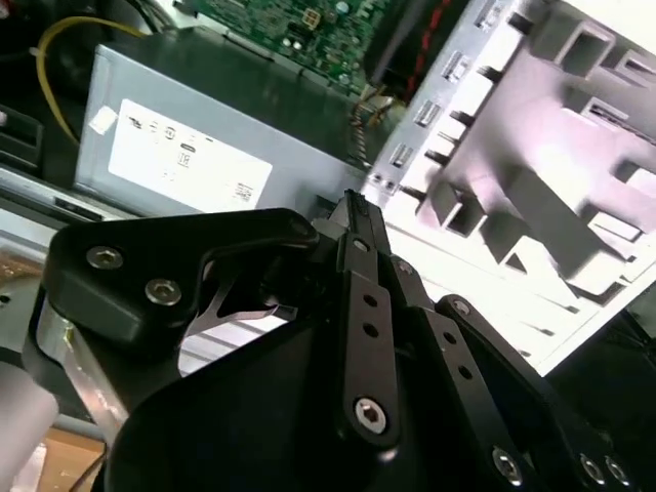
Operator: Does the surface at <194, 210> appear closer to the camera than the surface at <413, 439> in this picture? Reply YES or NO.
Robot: NO
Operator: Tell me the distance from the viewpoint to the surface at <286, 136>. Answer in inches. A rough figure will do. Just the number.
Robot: 8
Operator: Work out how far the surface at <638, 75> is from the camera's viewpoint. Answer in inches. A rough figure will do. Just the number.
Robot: 12
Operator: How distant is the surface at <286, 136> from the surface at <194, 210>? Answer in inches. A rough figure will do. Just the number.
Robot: 3
